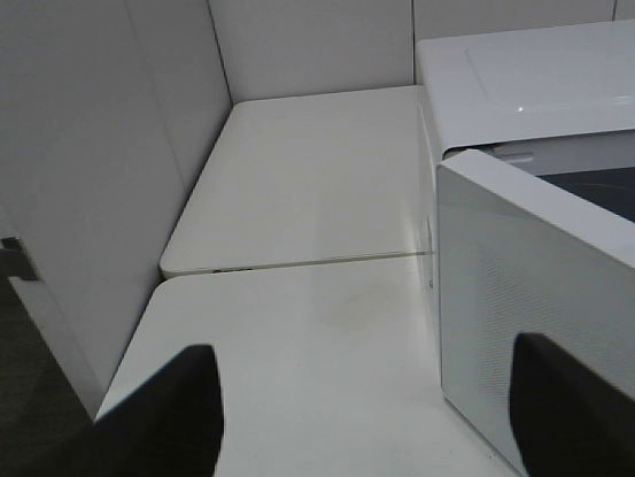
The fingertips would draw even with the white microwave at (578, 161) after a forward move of 288 millimetres.
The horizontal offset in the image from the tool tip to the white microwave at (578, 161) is 152 millimetres right.
